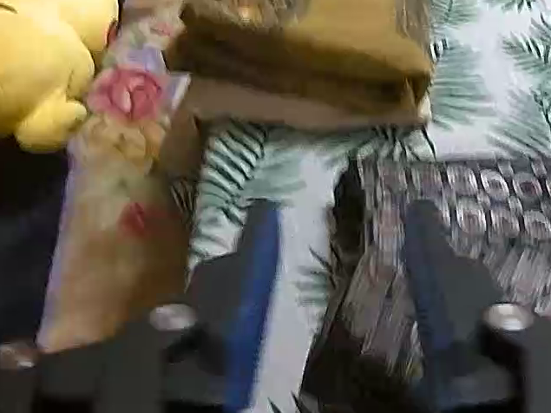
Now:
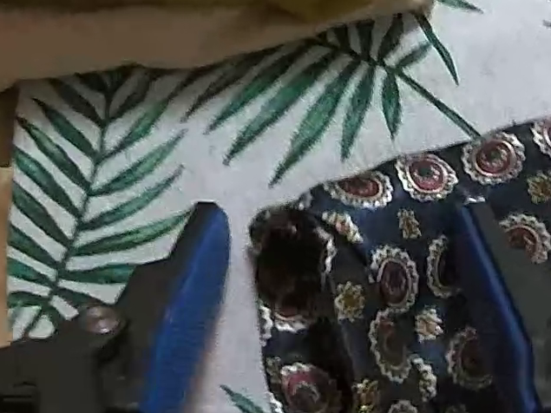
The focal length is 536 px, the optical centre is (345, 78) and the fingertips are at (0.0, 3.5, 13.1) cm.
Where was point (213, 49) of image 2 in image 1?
[322, 122]
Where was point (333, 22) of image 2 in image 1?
[379, 121]
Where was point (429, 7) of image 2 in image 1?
[426, 124]
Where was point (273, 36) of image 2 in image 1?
[352, 121]
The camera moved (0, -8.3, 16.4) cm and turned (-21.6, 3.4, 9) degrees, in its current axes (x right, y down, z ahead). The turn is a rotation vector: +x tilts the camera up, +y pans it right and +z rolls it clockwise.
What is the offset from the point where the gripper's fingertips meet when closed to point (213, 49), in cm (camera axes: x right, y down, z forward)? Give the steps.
In image 1: (322, 122)
Lens distortion: small
Without the rotation = (322, 122) rotated by (21.6, -3.4, -9) degrees = (279, -78)
Parallax in y = -78 − 49 = -127 px
Pixels from centre = -78 − 78 = -156 px
Depth = (focal length × move down − pixels from centre × move ahead) ÷ parallax = (536 × (-8.3) − (-156) × 16.4) ÷ (-127) = (-4448.8 − (-2558.4)) ÷ (-127) = -1890.4 ÷ (-127) = 14.9 cm
Right of the camera = (x − centre x) × depth ÷ focal length = (213 − 345) × 14.9 ÷ 536 = -3.7 cm
Down from the camera = (y − centre y) × depth ÷ focal length = (49 − 78) × 14.9 ÷ 536 = -0.8 cm
From the fingertips = (right, down, depth) − fingertips = (-3.7, -0.8, 14.9) − (0.0, 3.5, 13.1) = (-3.7, -4.3, 1.8) cm
Between the fingers? no
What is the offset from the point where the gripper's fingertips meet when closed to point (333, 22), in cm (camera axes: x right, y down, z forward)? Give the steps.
In image 1: (379, 121)
Lens distortion: small
Without the rotation = (379, 121) rotated by (21.6, -3.4, -9) degrees = (338, -89)
Parallax in y = -89 − 22 = -111 px
Pixels from centre = -89 − 78 = -167 px
Depth = (focal length × move down − pixels from centre × move ahead) ÷ parallax = (536 × (-8.3) − (-167) × 16.4) ÷ (-111) = (-4448.8 − (-2738.8)) ÷ (-111) = -1710 ÷ (-111) = 15.4 cm
Right of the camera = (x − centre x) × depth ÷ focal length = (333 − 345) × 15.4 ÷ 536 = -0.3 cm
Down from the camera = (y − centre y) × depth ÷ focal length = (22 − 78) × 15.4 ÷ 536 = -1.6 cm
From the fingertips = (right, down, depth) − fingertips = (-0.3, -1.6, 15.4) − (0.0, 3.5, 13.1) = (-0.3, -5.1, 2.3) cm
Between the fingers? no
